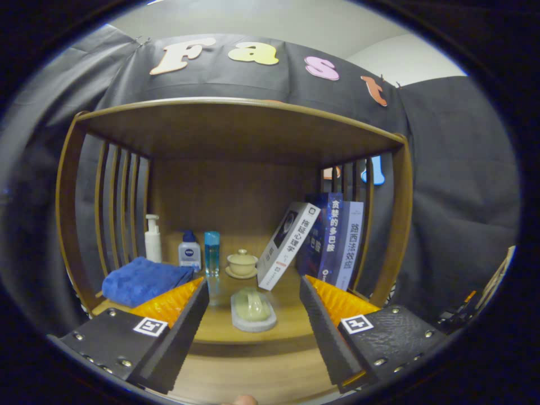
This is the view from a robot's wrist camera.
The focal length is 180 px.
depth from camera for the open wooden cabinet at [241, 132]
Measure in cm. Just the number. 30.2
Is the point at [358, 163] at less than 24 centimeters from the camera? No.
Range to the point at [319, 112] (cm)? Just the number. 22.3
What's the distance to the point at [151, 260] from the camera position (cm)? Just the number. 38.9
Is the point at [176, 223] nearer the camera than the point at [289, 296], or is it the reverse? point at [289, 296]
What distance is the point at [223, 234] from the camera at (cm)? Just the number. 52.9
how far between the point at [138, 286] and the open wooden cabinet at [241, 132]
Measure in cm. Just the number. 36.6
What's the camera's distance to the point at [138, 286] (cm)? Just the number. 22.9
